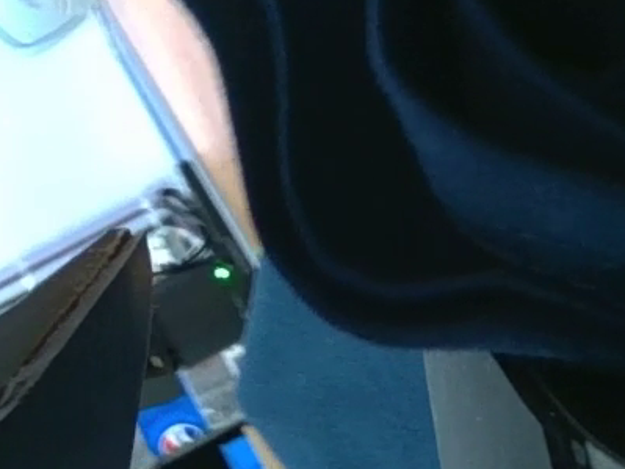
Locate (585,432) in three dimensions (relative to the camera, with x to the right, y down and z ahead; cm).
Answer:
(1.9, 1.3, 7.2)

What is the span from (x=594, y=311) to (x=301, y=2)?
45 millimetres

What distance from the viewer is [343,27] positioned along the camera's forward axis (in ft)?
0.353

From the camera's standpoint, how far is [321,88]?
10.7 cm

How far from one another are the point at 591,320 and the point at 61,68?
0.840 m

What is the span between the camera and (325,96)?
0.107 metres

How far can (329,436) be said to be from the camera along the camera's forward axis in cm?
20.9

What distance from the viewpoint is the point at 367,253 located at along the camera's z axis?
0.104 meters

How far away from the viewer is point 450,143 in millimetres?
91

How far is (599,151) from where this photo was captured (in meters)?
0.085

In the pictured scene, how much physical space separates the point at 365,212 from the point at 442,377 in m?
0.031

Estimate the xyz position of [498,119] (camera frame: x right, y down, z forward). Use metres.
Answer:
(0.017, -0.011, 0.094)

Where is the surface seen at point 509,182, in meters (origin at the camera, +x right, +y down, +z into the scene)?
(0.017, -0.005, 0.088)

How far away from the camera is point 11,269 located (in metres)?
1.027

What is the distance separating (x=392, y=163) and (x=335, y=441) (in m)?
0.112

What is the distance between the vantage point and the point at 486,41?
0.301 ft
